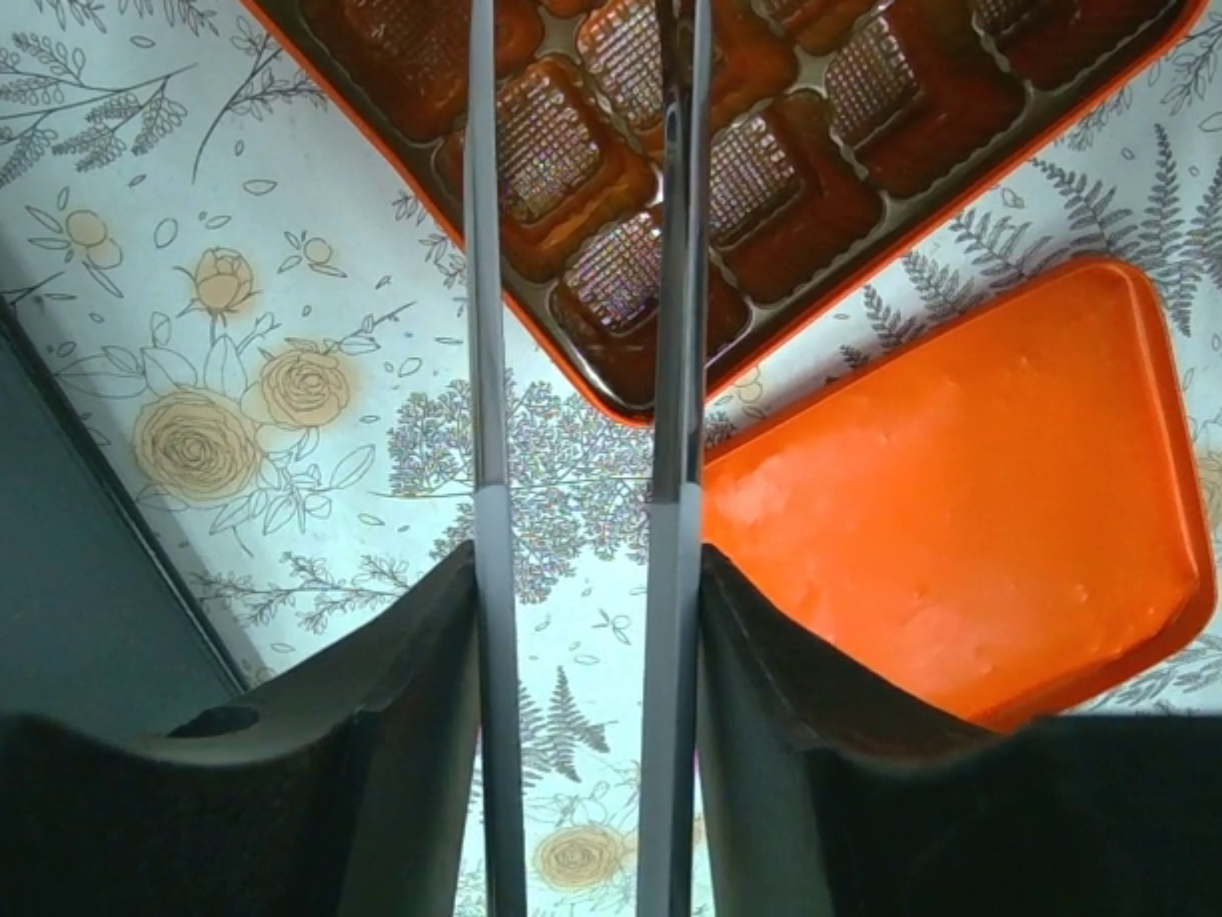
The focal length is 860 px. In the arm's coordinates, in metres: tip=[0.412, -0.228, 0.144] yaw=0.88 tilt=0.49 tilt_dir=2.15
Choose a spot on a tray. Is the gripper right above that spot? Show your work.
Tray: pixel (907, 66)
Spot straight below the gripper: (530, 341)
Error right in the image: about 0.104 m
Error up in the image: about 0.080 m
Image right, in the arm's axes = (cos(yaw), sin(yaw)) = (cos(0.88), sin(0.88)) = (0.637, 0.771)
Image up, in the arm's axes = (-sin(yaw), cos(yaw)) = (-0.771, 0.637)
Move = error right * image right + error up * image up = 0.104 * (0.637, 0.771) + 0.080 * (-0.771, 0.637) = (0.005, 0.131) m
Target = tip + move = (0.412, -0.228) + (0.005, 0.131) = (0.417, -0.097) m
Length of the move = sqrt(0.005^2 + 0.131^2) = 0.131 m
Lined up (within 0.02 m)? 0.131 >= 0.02, so no
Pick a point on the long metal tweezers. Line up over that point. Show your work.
Long metal tweezers: pixel (502, 732)
Spot straight below the gripper: (530, 341)
Error right in the image: about -0.017 m
Error up in the image: about -0.013 m
Image right, in the arm's axes = (cos(yaw), sin(yaw)) = (cos(0.88), sin(0.88)) = (0.637, 0.771)
Image up, in the arm's axes = (-sin(yaw), cos(yaw)) = (-0.771, 0.637)
Move = error right * image right + error up * image up = -0.017 * (0.637, 0.771) + (-0.013) * (-0.771, 0.637) = (-0.001, -0.021) m
Target = tip + move = (0.412, -0.228) + (-0.001, -0.021) = (0.411, -0.249) m
Length of the move = sqrt((-0.001)^2 + (-0.021)^2) = 0.021 m
Lined up before moving (within 0.02 m)? 0.021 >= 0.02, so no
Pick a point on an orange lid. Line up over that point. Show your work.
Orange lid: pixel (961, 512)
Spot straight below the gripper: (530, 341)
Error right in the image: about 0.158 m
Error up in the image: about -0.072 m
Image right, in the arm's axes = (cos(yaw), sin(yaw)) = (cos(0.88), sin(0.88)) = (0.637, 0.771)
Image up, in the arm's axes = (-sin(yaw), cos(yaw)) = (-0.771, 0.637)
Move = error right * image right + error up * image up = 0.158 * (0.637, 0.771) + (-0.072) * (-0.771, 0.637) = (0.156, 0.076) m
Target = tip + move = (0.412, -0.228) + (0.156, 0.076) = (0.568, -0.152) m
Length of the move = sqrt(0.156^2 + 0.076^2) = 0.174 m
Lined up before moving (within 0.02 m)? 0.174 >= 0.02, so no
